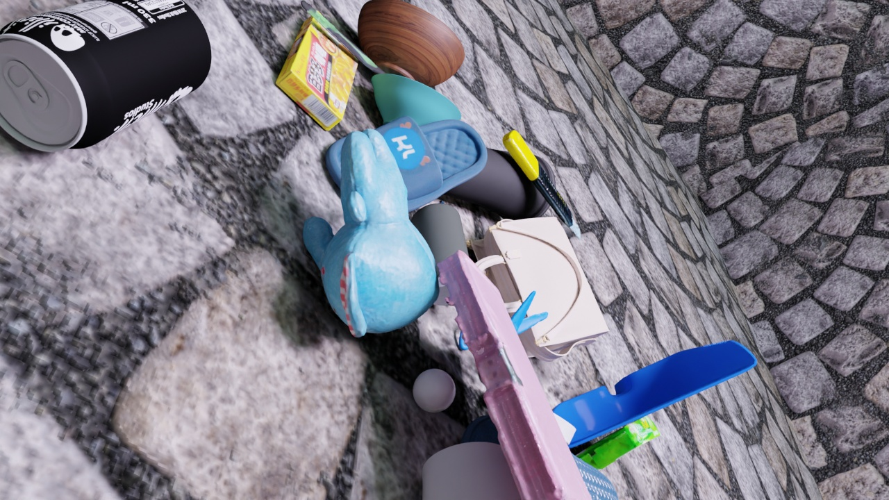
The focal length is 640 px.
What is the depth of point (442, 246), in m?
0.68
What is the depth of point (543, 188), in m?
0.87
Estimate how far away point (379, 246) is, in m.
0.50
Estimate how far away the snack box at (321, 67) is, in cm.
72.0
